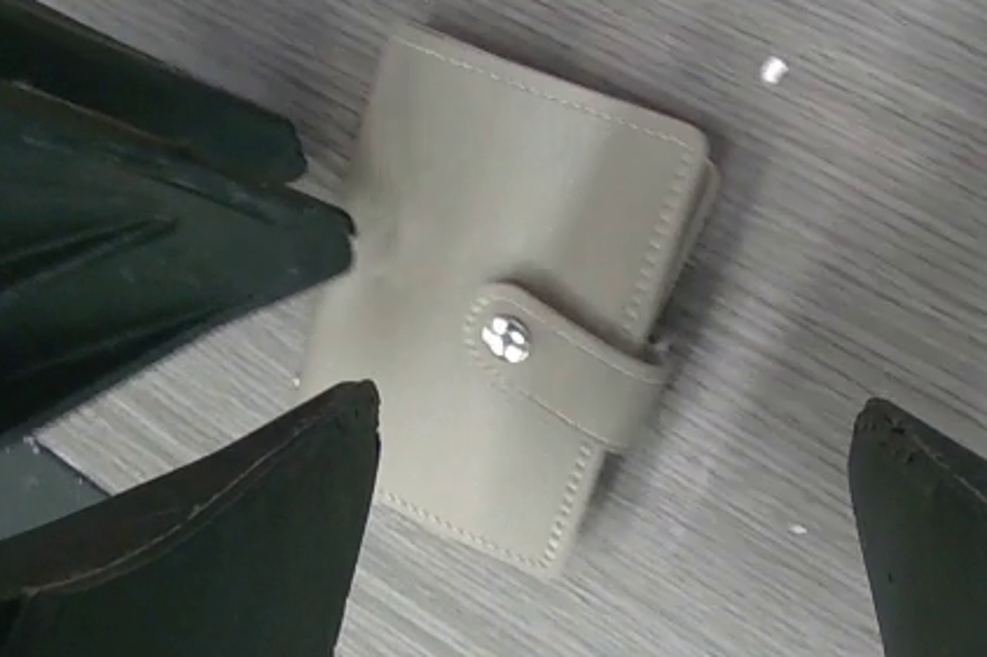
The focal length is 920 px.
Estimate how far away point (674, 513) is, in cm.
20.7
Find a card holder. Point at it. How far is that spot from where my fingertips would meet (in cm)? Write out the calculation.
Where the fingertips would meet: at (608, 416), depth ≈ 14.9 cm
Card holder: at (525, 206), depth ≈ 18.2 cm
Forward = object depth - fingertip depth = 18.2 - 14.9 = 3.3 cm
Right of the fingertips ≈ -1.7 cm
Down from the fingertips ≈ -3.8 cm
Distance = √(forward² + right² + down²) = √(3.3² + (-1.7)² + (-3.8)²) = 5.3 cm
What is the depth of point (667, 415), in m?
0.203
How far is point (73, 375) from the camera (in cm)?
15.9
